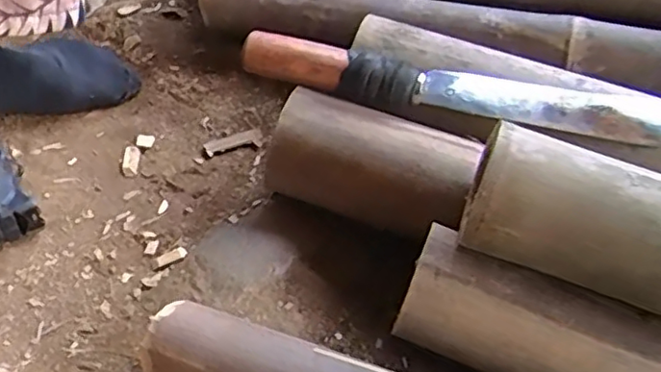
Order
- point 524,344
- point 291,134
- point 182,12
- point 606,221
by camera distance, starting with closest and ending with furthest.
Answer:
1. point 606,221
2. point 524,344
3. point 291,134
4. point 182,12

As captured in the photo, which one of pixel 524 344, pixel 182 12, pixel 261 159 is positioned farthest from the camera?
pixel 182 12

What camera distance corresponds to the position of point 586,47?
1.777 ft

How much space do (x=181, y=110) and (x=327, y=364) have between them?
324 millimetres

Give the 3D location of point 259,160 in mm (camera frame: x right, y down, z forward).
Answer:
(-65, -23, 562)

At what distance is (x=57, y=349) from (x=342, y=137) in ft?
0.82

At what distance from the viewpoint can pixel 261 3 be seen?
60.0cm

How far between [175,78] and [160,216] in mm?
175

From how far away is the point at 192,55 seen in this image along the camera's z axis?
0.64 m

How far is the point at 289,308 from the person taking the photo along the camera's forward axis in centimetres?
45.9

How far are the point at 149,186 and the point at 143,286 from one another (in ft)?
0.34

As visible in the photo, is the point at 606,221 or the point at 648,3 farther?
the point at 648,3

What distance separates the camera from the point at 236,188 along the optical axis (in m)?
0.54

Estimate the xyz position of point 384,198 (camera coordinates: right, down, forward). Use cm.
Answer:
(3.9, 0.9, 46.4)

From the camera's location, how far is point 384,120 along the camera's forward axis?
0.47 metres

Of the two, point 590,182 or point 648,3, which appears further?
point 648,3

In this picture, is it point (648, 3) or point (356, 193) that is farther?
point (648, 3)

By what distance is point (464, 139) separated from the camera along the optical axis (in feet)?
1.54

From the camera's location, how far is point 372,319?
0.46 m

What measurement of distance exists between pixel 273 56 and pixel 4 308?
0.889ft

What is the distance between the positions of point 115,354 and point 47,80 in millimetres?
263

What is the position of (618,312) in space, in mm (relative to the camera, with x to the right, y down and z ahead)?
(174, 77, 394)

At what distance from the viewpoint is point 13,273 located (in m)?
0.46
